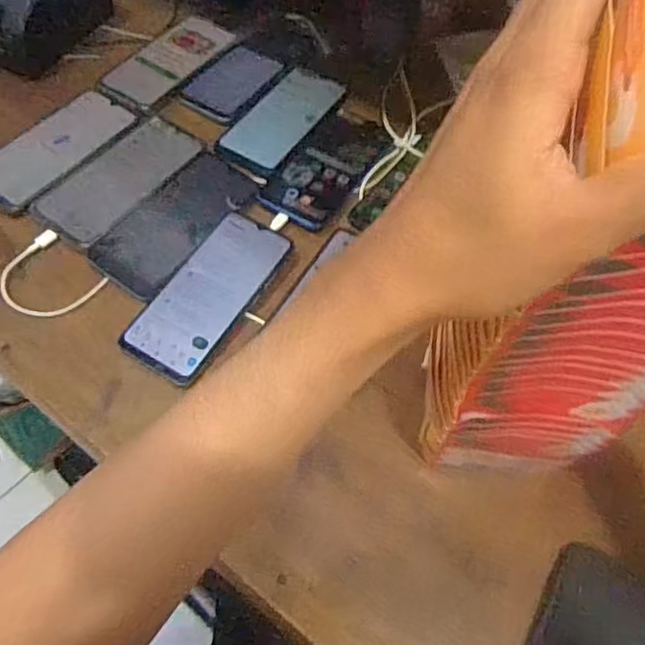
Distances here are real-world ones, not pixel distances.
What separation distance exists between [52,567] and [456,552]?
298 mm

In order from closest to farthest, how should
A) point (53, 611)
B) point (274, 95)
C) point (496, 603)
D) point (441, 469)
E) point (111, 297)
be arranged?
1. point (53, 611)
2. point (496, 603)
3. point (441, 469)
4. point (111, 297)
5. point (274, 95)

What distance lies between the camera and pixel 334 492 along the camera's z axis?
456 mm

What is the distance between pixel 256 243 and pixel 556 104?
0.381 meters

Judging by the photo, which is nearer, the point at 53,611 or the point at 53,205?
the point at 53,611

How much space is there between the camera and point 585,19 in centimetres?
19.0

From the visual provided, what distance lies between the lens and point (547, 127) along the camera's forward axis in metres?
0.191

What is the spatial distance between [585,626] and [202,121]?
566 mm

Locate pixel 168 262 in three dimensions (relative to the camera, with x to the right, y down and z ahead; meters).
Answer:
(-0.137, -0.054, 0.537)

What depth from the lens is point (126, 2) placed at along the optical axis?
2.364ft

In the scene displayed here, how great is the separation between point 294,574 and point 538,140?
34.4 cm

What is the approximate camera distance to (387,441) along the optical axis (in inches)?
18.74

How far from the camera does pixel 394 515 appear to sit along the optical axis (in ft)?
1.477

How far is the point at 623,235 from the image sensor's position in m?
0.177

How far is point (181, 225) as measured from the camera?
553 millimetres

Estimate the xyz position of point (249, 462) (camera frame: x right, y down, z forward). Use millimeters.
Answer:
(-29, 55, 235)

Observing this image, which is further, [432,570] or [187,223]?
[187,223]

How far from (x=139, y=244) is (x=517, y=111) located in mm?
421

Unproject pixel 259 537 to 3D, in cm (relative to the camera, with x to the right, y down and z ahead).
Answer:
(-4.5, 15.4, 43.3)

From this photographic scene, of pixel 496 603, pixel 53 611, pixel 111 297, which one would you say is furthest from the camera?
pixel 111 297

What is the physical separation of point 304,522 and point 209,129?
0.410m

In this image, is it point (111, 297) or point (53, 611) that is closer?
point (53, 611)

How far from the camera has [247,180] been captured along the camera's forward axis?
0.593 metres
